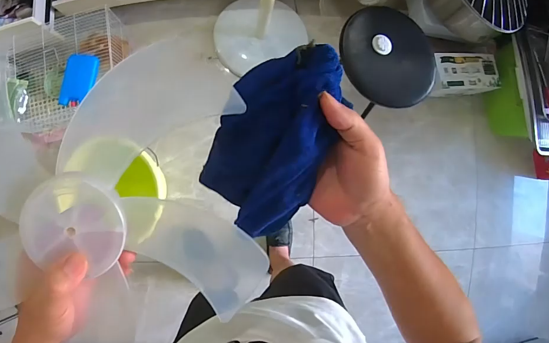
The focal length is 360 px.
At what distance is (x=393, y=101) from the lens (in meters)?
0.973

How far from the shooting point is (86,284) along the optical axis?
0.294m

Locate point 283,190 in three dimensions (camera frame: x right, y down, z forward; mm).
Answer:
(8, 17, 324)

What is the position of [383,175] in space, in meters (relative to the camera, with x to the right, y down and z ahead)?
(0.098, 0.001, 0.316)

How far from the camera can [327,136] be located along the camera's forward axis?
0.314 m

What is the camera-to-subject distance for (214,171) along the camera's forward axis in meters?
0.370

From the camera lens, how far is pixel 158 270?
4.603ft

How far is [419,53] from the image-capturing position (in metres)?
1.019

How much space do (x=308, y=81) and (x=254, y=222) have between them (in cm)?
14.7

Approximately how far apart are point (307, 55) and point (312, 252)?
45.77 inches

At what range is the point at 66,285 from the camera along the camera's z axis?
9.30 inches

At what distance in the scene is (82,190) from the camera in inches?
9.85

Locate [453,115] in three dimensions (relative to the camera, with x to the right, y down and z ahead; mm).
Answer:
(842, -280, 1529)

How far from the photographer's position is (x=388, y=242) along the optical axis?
1.130 ft
